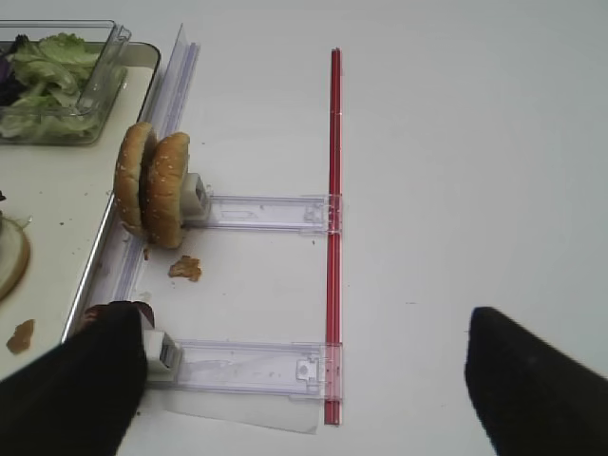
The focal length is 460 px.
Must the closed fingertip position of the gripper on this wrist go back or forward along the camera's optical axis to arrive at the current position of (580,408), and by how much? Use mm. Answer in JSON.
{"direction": "back", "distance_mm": 45}

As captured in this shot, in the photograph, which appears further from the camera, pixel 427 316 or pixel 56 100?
pixel 56 100

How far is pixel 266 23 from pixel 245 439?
1.513 feet

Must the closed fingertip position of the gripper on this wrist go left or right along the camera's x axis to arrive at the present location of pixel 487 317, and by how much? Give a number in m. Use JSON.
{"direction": "right", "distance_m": 0.042}

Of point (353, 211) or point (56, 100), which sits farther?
point (56, 100)

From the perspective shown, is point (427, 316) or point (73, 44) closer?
point (427, 316)

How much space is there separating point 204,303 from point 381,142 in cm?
22.7

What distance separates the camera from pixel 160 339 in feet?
0.975

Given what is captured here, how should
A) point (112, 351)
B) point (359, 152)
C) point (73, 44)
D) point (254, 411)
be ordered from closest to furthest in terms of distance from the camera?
point (112, 351) < point (254, 411) < point (359, 152) < point (73, 44)

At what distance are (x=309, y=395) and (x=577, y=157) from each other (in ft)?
1.093

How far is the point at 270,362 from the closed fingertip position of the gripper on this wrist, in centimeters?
22.8

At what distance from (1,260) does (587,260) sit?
46.3 centimetres

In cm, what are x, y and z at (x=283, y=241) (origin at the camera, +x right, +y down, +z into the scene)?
(-1.9, 2.4, 39.1)

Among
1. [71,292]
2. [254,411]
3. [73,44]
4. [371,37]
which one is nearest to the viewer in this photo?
[254,411]

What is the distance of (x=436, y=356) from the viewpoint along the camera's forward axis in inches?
13.18

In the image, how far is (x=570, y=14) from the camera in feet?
1.886

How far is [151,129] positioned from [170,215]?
0.218 feet

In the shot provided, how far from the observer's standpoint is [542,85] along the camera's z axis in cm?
49.9

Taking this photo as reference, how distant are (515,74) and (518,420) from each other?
0.495 m

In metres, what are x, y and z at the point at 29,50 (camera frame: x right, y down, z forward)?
(-0.277, -0.163, 0.467)

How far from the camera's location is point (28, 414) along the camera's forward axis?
74 millimetres

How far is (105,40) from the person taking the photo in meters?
0.491

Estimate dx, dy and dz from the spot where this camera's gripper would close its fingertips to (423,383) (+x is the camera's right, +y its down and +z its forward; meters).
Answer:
(0.081, 0.085, 0.205)

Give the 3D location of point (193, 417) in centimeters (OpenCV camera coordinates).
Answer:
(-7.6, 13.6, 31.3)

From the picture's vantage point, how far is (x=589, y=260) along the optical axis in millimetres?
379

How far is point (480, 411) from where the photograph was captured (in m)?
0.113

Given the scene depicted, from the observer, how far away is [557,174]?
16.95 inches
